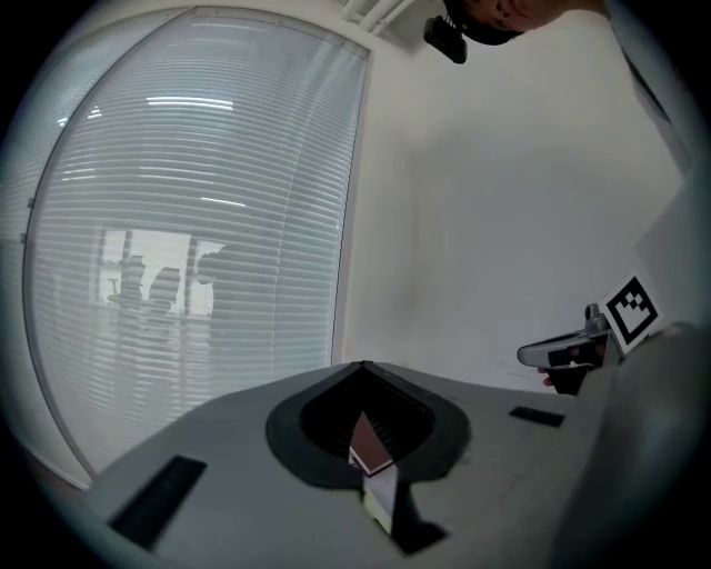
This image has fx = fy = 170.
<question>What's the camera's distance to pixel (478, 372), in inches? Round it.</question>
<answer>14</answer>
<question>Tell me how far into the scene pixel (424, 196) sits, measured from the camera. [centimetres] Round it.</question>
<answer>57</answer>
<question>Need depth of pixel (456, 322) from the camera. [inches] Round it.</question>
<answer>18</answer>
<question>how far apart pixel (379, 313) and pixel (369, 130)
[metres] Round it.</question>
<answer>0.63</answer>
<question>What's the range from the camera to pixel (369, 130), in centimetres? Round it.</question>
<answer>47</answer>
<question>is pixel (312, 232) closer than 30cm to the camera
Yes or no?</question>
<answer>no</answer>
